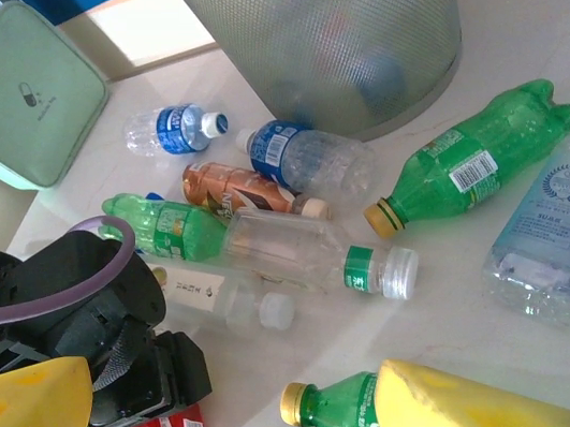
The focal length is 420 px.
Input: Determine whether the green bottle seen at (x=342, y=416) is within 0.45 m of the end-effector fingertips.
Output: yes
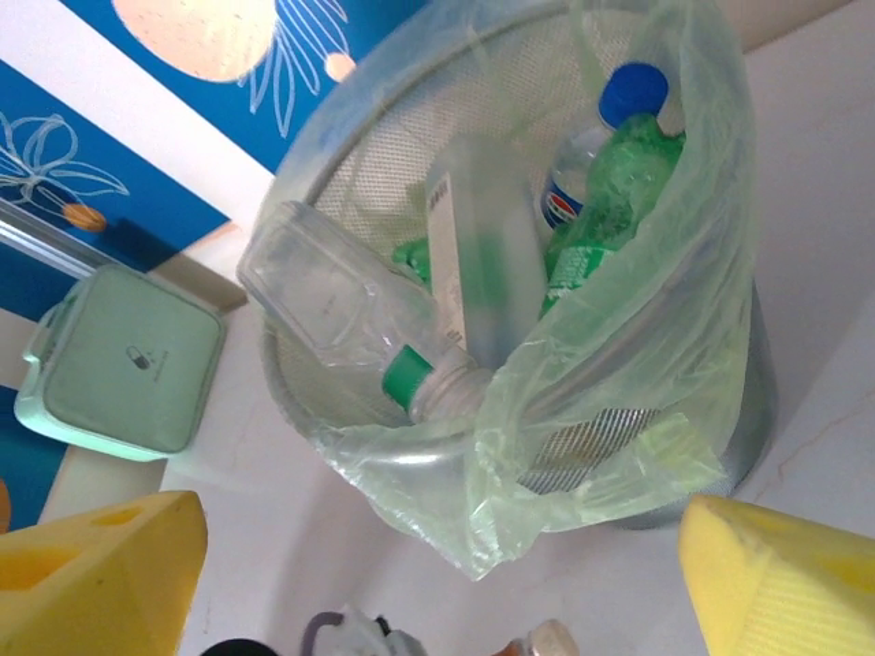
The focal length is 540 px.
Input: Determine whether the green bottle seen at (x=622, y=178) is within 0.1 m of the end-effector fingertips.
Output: no
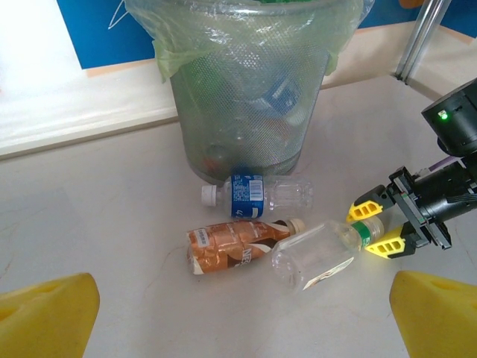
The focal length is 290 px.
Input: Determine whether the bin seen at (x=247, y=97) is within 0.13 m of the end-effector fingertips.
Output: no
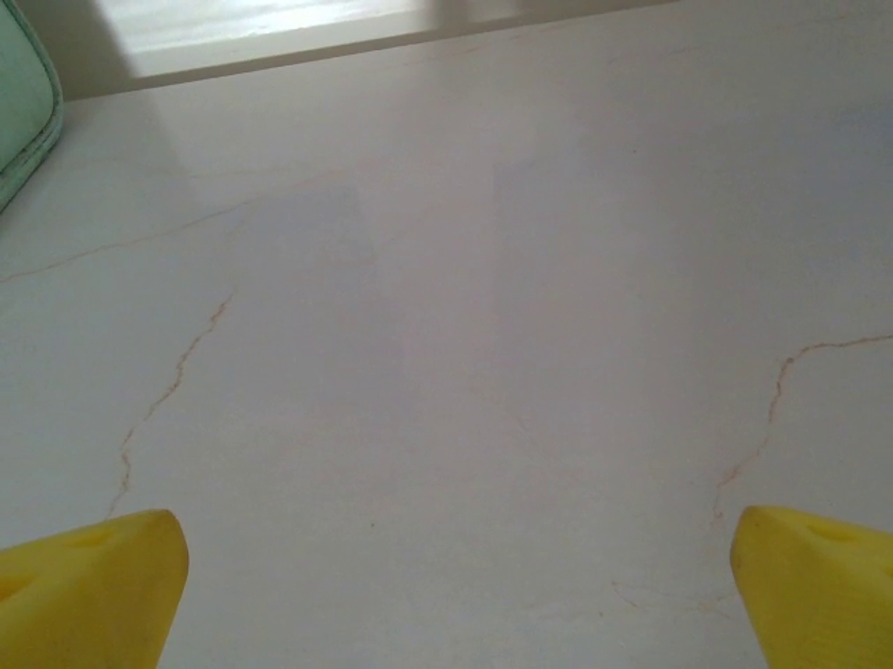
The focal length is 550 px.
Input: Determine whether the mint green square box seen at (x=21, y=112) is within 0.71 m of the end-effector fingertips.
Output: yes
